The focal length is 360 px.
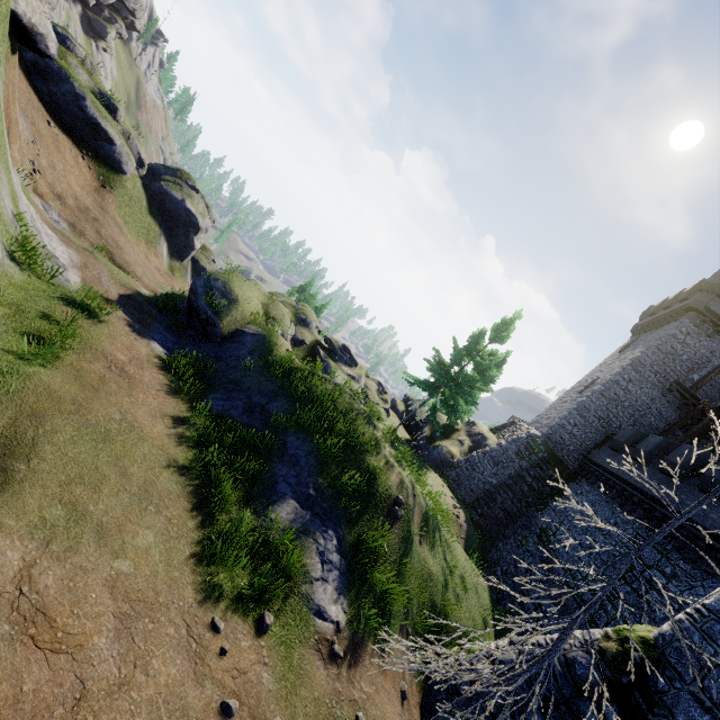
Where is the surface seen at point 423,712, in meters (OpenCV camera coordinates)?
(1.66, 9.23, 9.42)

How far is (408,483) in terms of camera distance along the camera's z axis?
41.4 feet

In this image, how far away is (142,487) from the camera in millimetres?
7480

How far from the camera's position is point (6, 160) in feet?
35.4

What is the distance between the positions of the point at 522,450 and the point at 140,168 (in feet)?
115

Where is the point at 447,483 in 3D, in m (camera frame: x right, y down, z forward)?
(6.71, 9.48, 27.70)

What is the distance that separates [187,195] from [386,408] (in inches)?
942

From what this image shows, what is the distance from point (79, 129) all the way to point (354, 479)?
84.4ft

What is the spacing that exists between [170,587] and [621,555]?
19.4 m

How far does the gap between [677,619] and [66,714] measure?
38.8ft

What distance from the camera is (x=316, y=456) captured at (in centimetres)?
1107

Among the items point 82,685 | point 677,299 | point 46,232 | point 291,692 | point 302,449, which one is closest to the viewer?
point 82,685

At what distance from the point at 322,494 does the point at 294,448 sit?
175 centimetres

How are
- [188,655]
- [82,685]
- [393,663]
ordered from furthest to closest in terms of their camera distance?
[393,663] → [188,655] → [82,685]

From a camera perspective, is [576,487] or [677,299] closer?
[576,487]

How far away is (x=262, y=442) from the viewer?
36.1ft

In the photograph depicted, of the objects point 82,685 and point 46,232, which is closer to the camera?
point 82,685

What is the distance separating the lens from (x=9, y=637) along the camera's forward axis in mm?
4309

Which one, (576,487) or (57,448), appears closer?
(57,448)

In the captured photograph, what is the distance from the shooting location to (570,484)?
84.0ft

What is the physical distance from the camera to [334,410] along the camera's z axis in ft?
43.0

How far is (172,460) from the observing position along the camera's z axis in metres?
8.78

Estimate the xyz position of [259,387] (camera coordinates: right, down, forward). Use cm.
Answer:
(-362, 99, 1293)
